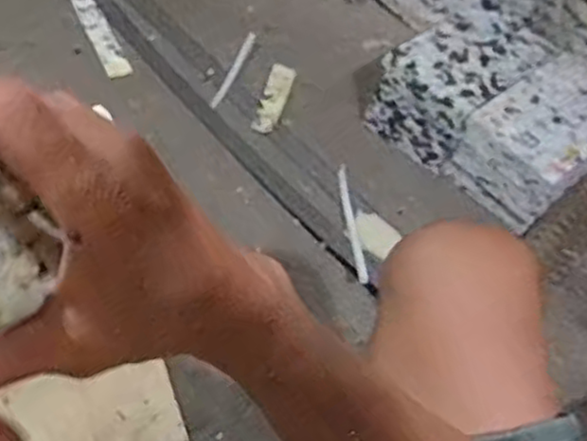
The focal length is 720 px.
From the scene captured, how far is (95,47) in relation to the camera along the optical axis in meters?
1.18

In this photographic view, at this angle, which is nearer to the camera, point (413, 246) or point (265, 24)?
point (413, 246)

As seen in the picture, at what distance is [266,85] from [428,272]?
0.74 m

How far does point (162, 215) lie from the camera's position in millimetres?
249

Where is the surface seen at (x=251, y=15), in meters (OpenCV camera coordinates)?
(-0.073, -0.340, 1.233)

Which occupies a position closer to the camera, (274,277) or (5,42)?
(274,277)

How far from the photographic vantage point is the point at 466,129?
100.5cm

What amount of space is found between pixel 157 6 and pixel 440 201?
0.59 meters

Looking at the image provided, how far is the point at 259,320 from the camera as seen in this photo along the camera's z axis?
283mm

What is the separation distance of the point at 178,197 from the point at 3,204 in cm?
6.2

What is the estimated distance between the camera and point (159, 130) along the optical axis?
1.10 metres

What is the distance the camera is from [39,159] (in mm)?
220

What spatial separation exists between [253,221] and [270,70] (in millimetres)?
289

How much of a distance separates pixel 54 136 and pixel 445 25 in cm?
96.0

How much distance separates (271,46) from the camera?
121.1cm

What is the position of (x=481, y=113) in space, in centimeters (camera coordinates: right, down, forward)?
(25.1, -14.3, 100.8)

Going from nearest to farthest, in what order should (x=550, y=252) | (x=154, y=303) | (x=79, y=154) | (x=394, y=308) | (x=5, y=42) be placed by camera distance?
(x=79, y=154)
(x=154, y=303)
(x=394, y=308)
(x=550, y=252)
(x=5, y=42)

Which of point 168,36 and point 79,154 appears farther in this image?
point 168,36

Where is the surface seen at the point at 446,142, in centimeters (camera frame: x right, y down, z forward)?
(21.3, -10.8, 104.5)

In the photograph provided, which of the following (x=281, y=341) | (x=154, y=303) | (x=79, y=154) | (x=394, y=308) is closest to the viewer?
(x=79, y=154)

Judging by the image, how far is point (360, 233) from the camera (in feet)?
3.25

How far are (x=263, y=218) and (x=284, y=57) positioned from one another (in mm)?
321

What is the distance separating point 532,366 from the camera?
1.516ft
